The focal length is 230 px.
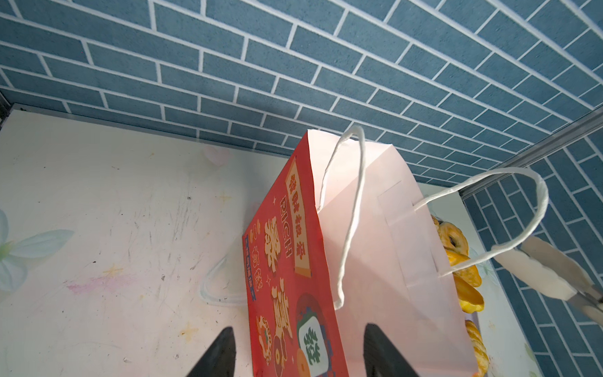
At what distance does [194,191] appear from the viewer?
43.1 cm

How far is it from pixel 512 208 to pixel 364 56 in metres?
0.711

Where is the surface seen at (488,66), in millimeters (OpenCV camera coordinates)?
(348, -210, 445)

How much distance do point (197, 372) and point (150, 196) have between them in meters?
0.409

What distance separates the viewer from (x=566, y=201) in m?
0.629

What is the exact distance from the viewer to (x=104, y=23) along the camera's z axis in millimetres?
315

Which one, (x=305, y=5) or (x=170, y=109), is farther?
(x=170, y=109)

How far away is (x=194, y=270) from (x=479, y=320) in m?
0.690

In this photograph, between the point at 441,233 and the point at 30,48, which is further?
the point at 441,233

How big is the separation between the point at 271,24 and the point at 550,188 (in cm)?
84.6

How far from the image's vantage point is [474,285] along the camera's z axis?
0.566m

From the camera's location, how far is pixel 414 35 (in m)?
0.378

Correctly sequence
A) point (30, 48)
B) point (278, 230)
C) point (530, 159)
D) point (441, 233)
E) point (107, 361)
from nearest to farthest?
1. point (278, 230)
2. point (107, 361)
3. point (30, 48)
4. point (441, 233)
5. point (530, 159)

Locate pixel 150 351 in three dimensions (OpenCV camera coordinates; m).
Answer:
(-0.207, 0.208, 0.297)

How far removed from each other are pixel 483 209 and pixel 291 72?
2.670 feet

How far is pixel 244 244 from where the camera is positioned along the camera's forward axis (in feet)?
1.323

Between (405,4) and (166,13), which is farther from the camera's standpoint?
(405,4)

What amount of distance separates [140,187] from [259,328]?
302 mm

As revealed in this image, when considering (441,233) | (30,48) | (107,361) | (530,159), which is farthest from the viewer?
(530,159)

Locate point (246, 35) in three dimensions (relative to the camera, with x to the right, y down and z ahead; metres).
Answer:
(-0.081, -0.207, 0.347)

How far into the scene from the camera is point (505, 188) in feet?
2.491

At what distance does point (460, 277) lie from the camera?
0.542 meters

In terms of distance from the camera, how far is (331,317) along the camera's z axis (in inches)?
5.44
